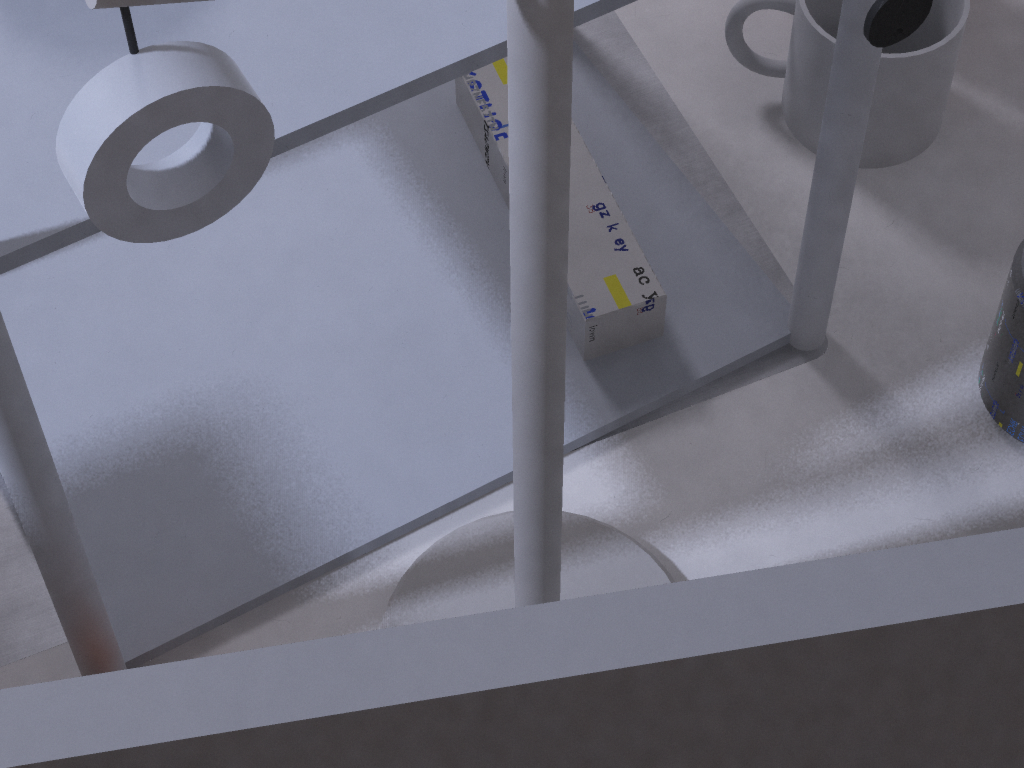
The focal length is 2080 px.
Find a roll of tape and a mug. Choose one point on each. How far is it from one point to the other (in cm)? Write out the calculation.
Roll of tape: pixel (148, 110), depth ≈ 54.8 cm
Mug: pixel (899, 80), depth ≈ 109.8 cm
Gap across the image ≈ 31.3 cm
Depth gap = 109.8 - 54.8 = 55.0 cm
Distance = √(gap across the image² + depth gap²) = √(31.3² + 55.0²) = 63.3 cm
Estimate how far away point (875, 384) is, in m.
1.074
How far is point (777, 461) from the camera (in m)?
1.048
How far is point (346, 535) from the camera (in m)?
1.015
